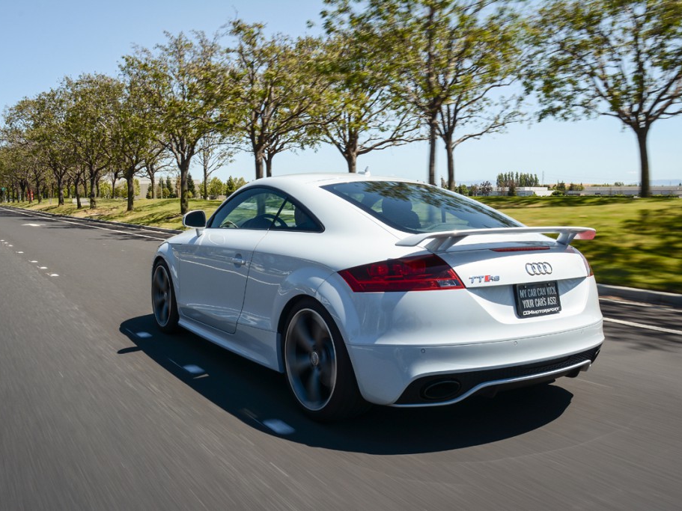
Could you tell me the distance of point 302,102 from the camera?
2831cm

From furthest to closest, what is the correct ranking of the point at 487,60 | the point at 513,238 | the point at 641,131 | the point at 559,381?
the point at 641,131
the point at 487,60
the point at 559,381
the point at 513,238

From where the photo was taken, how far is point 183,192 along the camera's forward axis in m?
33.2

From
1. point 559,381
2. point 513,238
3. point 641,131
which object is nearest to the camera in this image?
point 513,238

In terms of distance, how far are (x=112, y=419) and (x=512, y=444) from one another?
91.6 inches

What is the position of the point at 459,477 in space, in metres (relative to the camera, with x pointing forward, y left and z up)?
(3.00, -0.56, -1.05)

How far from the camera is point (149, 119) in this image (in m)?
33.7

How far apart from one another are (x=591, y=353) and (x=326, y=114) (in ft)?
90.0

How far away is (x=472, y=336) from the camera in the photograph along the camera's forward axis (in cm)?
326

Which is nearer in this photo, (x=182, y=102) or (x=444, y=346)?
(x=444, y=346)

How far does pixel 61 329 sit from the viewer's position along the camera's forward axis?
21.1 feet

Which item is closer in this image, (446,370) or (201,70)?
(446,370)

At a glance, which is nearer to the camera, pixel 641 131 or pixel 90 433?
pixel 90 433

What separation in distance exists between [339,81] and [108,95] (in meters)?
23.4

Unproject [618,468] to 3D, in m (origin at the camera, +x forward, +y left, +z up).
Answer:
(3.12, -1.35, -1.04)

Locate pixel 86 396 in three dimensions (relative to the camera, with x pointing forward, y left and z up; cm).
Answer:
(425, 172, -96)

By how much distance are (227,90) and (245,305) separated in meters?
24.0

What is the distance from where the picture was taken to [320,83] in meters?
28.5

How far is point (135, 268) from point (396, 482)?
10004 mm

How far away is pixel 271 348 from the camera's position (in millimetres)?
4123

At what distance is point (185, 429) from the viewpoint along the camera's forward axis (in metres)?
3.65

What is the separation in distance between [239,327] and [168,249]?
1.86 metres

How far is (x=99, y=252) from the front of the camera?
15.7 metres
